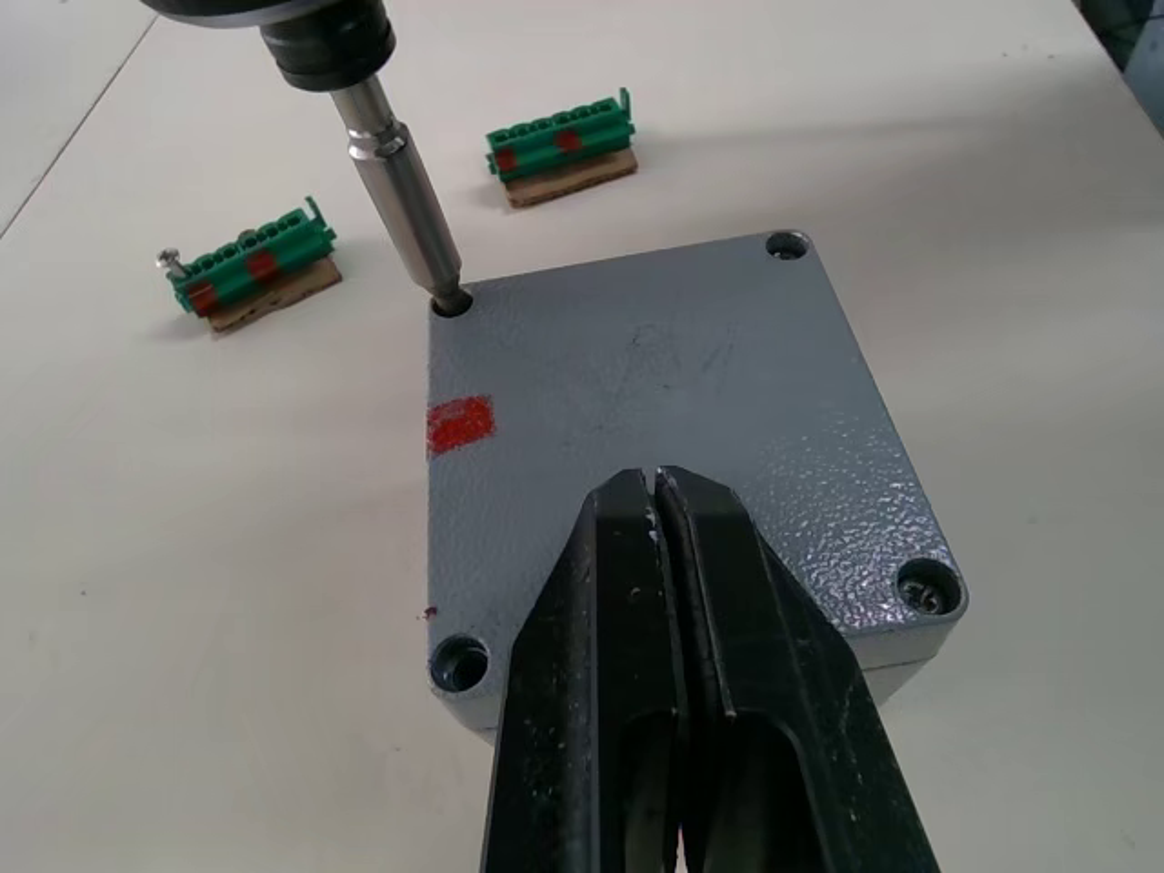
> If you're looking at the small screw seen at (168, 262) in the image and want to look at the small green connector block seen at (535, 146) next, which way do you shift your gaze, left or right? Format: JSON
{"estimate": "right"}
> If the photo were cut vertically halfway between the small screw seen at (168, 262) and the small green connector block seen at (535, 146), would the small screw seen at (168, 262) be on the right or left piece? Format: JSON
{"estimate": "left"}
